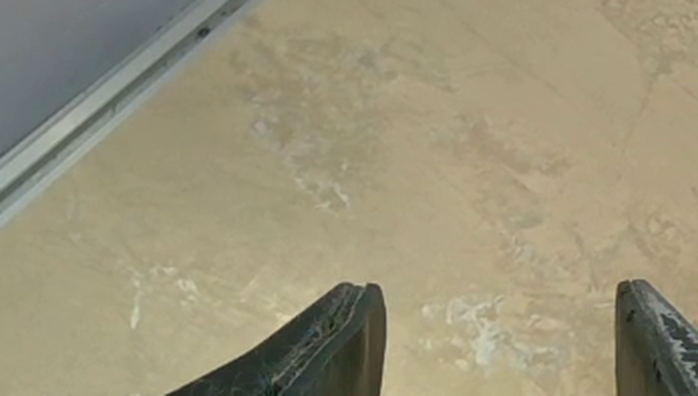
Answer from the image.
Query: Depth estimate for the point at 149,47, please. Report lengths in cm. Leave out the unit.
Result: 53.7
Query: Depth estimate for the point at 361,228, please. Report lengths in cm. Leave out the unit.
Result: 47.2
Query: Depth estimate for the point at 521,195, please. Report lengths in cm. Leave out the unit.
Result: 49.1
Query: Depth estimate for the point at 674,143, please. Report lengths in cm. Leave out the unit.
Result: 52.0
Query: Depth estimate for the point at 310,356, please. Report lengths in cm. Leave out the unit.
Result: 10.9
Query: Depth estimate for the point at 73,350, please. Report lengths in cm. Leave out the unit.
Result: 43.1
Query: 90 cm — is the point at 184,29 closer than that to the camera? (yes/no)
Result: Yes
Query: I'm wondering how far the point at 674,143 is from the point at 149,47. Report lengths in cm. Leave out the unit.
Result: 32.3
